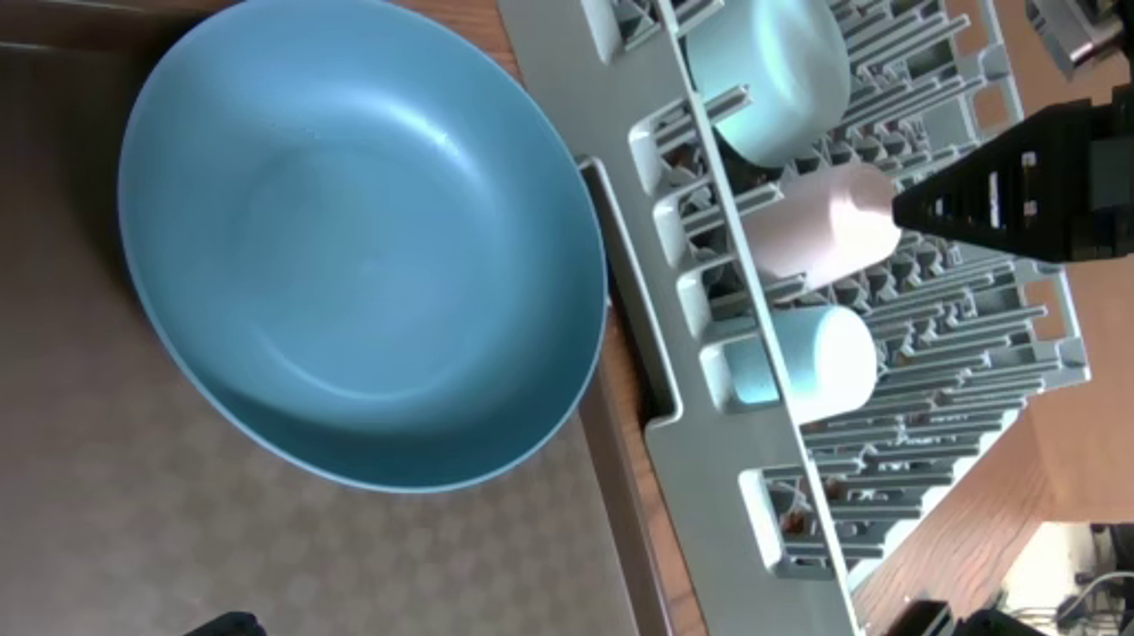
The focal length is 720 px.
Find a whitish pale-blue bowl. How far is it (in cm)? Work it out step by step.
Position in the image: (364, 234)
Endpoints: (126, 245), (602, 245)
Span in the image = 602 - 126 = 476 px
Real span ~ 19.8 cm
Distance from the camera = focal length * real span / span in the image = 720 * 19.8 / 476 = 29.9 cm
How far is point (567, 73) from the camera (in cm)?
37.9
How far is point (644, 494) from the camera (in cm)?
41.9
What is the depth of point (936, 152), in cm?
67.7
